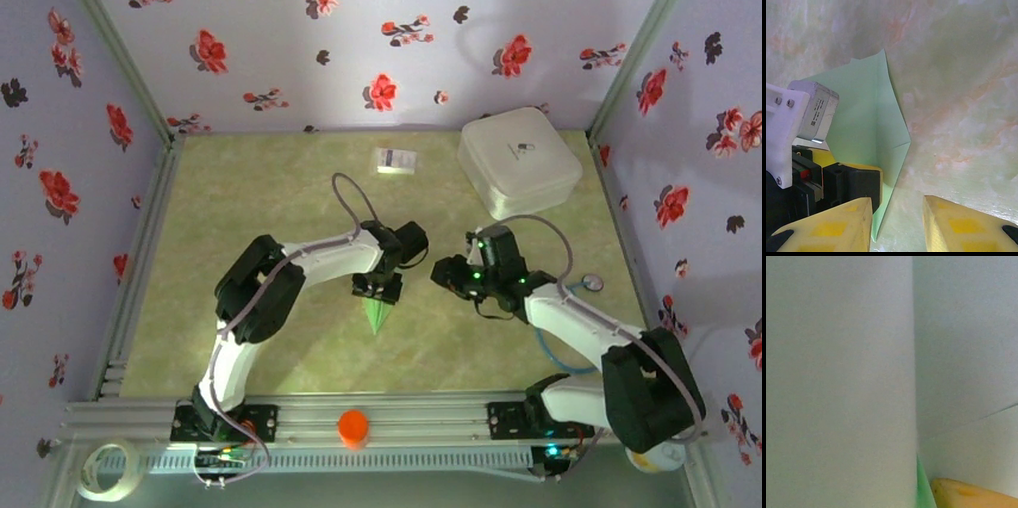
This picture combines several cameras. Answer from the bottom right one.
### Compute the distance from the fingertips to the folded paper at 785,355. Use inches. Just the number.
1.9

